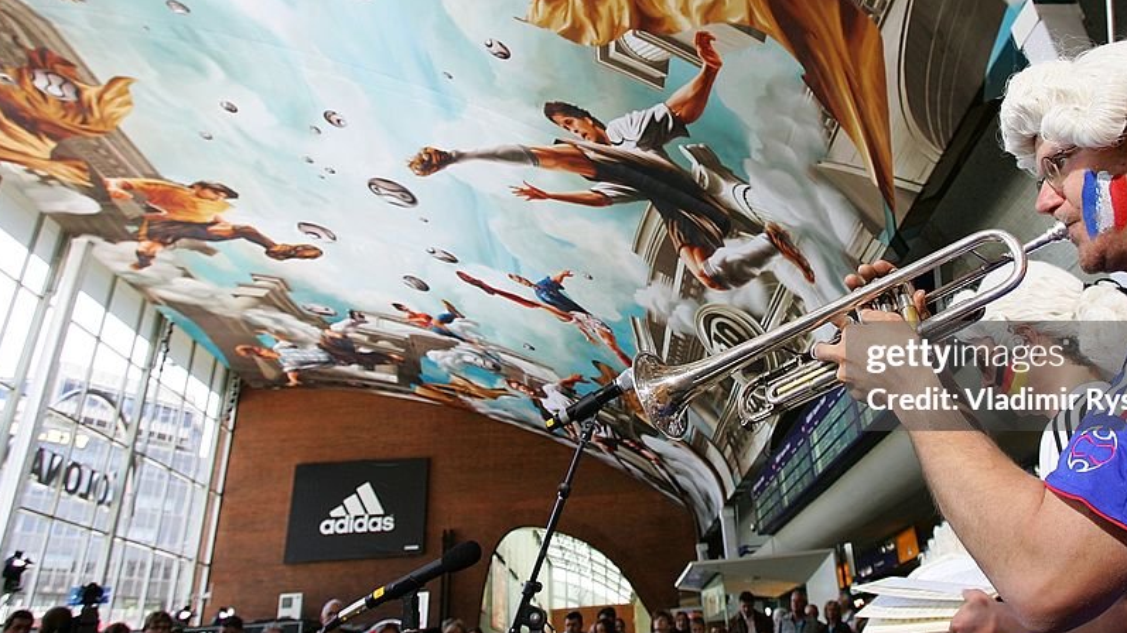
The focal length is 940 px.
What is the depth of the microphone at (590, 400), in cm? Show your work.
Opposite edges: (549, 430), (633, 380)
Real size parallel to the image plane ≈ 27.8 cm
Apparent size = √((633 - 549)² + (430 - 380)²) = 98 px
Depth = focal length × real size / apparent size = 940 × 27.8 / 98 = 266.7 cm
